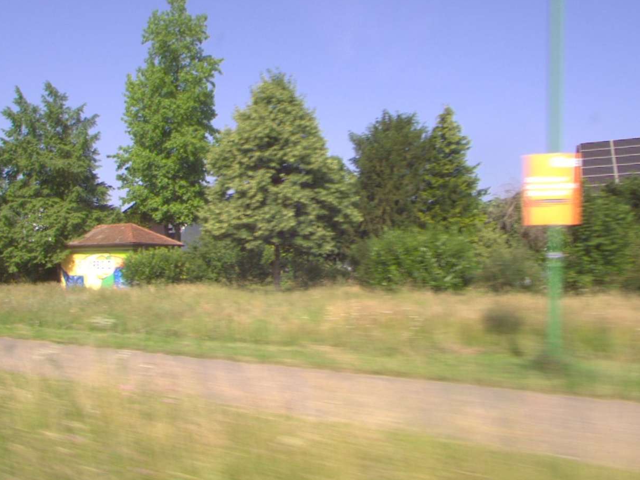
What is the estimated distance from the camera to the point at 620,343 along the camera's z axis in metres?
7.77

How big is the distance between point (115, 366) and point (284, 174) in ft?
35.6

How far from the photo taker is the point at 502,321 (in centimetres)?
864

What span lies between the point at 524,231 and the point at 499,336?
59.1 feet

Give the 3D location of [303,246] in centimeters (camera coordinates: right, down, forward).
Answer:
(-57, 20, 1725)

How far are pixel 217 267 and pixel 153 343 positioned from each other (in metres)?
19.1

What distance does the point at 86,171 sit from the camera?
2853 cm

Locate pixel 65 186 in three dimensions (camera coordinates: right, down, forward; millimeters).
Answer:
(-15045, -3089, 29316)

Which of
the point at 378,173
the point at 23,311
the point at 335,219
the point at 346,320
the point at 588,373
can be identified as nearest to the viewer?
the point at 588,373

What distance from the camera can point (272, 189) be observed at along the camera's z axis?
16842mm

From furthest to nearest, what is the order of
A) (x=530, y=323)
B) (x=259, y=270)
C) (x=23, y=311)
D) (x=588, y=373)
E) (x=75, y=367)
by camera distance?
(x=259, y=270) → (x=23, y=311) → (x=530, y=323) → (x=75, y=367) → (x=588, y=373)

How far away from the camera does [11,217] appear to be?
26.8 meters

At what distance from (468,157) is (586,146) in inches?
485

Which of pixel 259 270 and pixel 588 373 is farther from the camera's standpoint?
pixel 259 270

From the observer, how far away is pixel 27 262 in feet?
104

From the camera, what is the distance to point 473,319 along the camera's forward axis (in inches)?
330

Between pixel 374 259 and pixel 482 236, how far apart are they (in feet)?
28.4

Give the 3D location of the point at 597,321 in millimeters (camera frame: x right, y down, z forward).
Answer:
(4218, 1212, 8330)

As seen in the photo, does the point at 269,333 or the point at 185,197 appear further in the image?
the point at 185,197

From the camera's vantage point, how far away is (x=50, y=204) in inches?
1116

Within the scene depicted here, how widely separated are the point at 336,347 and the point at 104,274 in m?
22.1

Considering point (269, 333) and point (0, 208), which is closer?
point (269, 333)

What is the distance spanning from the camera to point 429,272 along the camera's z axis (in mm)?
16329
